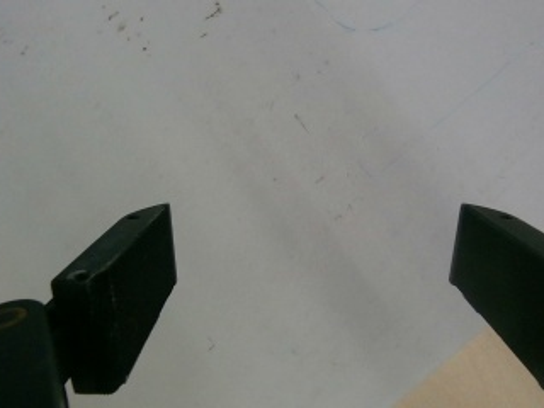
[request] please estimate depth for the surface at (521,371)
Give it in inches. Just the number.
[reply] 9.2
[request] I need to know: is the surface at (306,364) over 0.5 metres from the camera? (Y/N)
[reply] N
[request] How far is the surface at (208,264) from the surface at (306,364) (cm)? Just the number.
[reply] 9.0
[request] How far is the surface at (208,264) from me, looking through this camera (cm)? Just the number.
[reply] 24.1
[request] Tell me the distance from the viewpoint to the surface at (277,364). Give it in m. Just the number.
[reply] 0.236
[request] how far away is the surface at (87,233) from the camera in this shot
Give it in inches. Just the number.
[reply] 9.6
